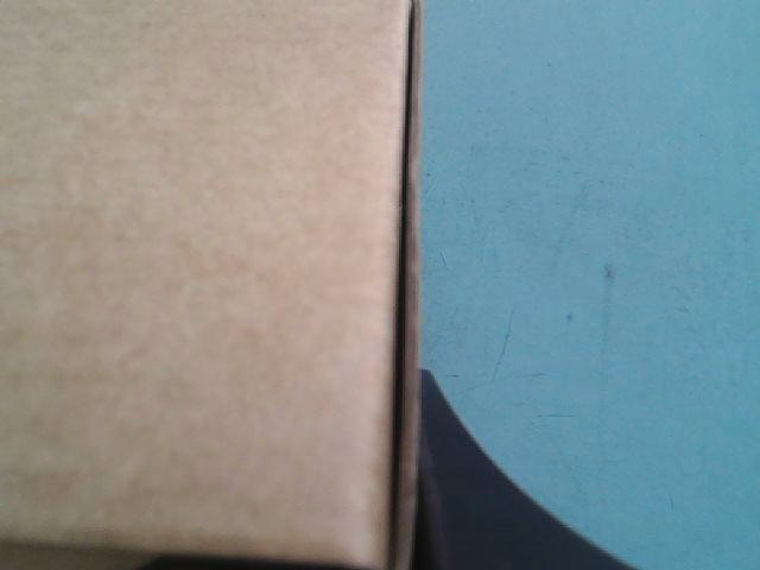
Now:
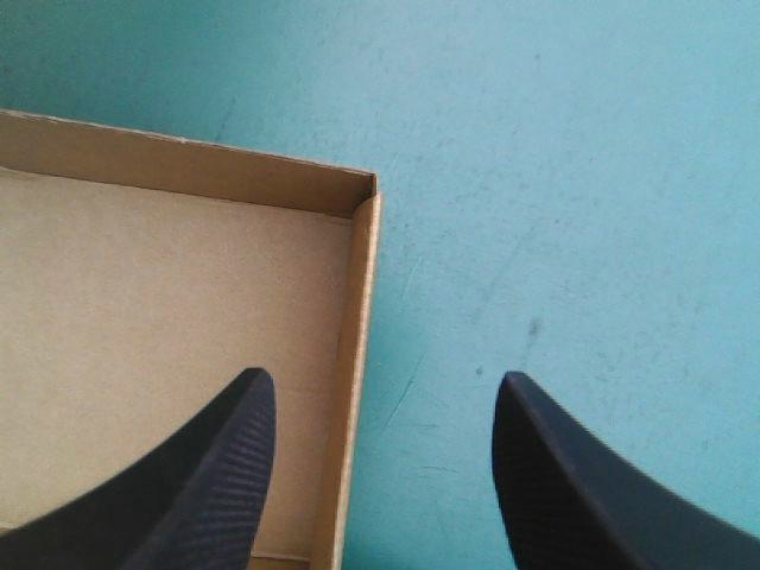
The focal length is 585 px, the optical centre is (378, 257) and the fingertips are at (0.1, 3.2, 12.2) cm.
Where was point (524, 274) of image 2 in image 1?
[586, 228]
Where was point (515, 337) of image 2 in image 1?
[594, 283]
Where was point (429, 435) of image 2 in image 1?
[537, 384]
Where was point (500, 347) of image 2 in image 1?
[583, 293]
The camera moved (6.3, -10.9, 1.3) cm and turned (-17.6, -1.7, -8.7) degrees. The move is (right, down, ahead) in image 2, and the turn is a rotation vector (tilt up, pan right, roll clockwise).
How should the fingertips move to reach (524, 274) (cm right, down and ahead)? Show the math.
In image 1: (586, 228)
Lens distortion: small
Corrected for the turn = (586, 228) rotated by (17.6, 1.7, 8.7) degrees = (635, 75)
Shift in y = 75 − 274 = -199 px
Pixels from centre = 75 − 257 = -182 px
Depth = (focal length × move down − pixels from centre × move ahead) ÷ shift = (585 × (-10.9) − (-182) × 1.3) ÷ (-199) = (-6376.5 − (-236.6)) ÷ (-199) = -6139.9 ÷ (-199) = 30.9 cm
Right of the camera = (x − centre x) × depth ÷ focal length = (524 − 378) × 30.9 ÷ 585 = 7.7 cm
Down from the camera = (y − centre y) × depth ÷ focal length = (274 − 257) × 30.9 ÷ 585 = 0.9 cm
Offset = (right, down, depth) − fingertips = (7.7, 0.9, 30.9) − (0.1, 3.2, 12.2) = (7.6, -2.3, 18.7) cm
Between the fingers? no
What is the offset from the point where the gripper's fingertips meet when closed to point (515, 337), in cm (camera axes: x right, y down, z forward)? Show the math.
In image 1: (594, 283)
Lens distortion: small
Corrected for the turn = (594, 283) rotated by (17.6, 1.7, 8.7) degrees = (627, 135)
Shift in y = 135 − 337 = -202 px
Pixels from centre = 135 − 257 = -122 px
Depth = (focal length × move down − pixels from centre × move ahead) ÷ shift = (585 × (-10.9) − (-122) × 1.3) ÷ (-202) = (-6376.5 − (-158.6)) ÷ (-202) = -6217.9 ÷ (-202) = 30.8 cm
Right of the camera = (x − centre x) × depth ÷ focal length = (515 − 378) × 30.8 ÷ 585 = 7.2 cm
Down from the camera = (y − centre y) × depth ÷ focal length = (337 − 257) × 30.8 ÷ 585 = 4.2 cm
Offset = (right, down, depth) − fingertips = (7.2, 4.2, 30.8) − (0.1, 3.2, 12.2) = (7.1, 1.0, 18.6) cm
Between the fingers? no
